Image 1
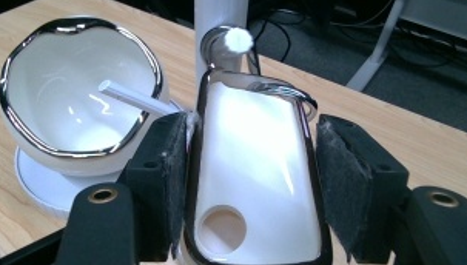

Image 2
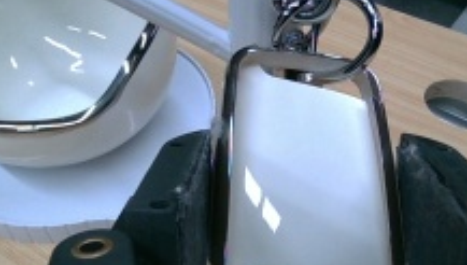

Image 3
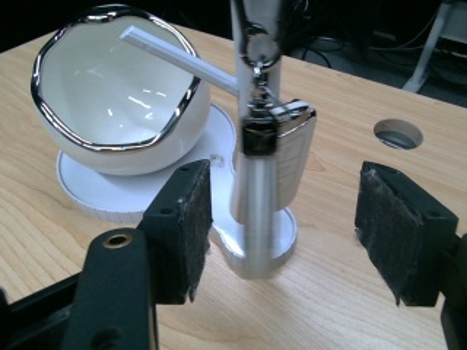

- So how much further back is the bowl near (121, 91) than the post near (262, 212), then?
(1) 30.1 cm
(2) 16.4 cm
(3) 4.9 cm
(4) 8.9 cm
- 2
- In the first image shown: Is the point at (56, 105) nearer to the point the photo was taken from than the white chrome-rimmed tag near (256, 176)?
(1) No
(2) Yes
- 1
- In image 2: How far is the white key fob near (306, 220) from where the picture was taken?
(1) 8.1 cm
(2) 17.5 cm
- 1
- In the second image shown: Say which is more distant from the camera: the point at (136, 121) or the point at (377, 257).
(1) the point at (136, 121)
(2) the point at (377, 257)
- 1
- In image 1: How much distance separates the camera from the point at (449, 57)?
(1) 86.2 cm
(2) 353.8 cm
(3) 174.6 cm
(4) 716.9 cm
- 3
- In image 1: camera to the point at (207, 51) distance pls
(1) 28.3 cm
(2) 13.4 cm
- 2
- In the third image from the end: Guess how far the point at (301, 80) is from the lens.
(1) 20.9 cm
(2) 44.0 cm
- 2
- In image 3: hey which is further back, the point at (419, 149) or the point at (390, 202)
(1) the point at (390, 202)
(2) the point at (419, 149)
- 2
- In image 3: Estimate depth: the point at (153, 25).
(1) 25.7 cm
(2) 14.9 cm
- 1
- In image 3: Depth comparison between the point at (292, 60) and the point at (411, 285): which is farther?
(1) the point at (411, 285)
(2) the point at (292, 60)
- 2
